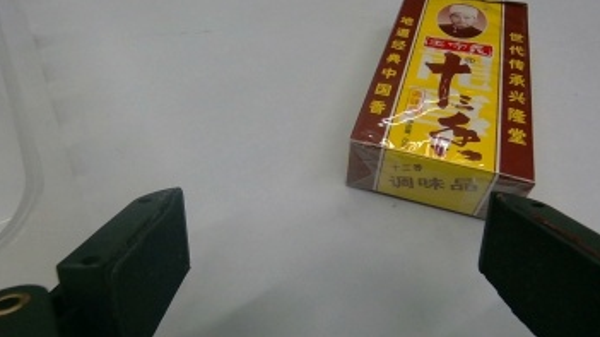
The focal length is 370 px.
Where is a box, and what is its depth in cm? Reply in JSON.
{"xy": [441, 137], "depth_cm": 12.5}
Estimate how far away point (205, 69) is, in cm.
19.4
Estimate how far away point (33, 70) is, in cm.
19.6
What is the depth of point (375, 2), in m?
0.233
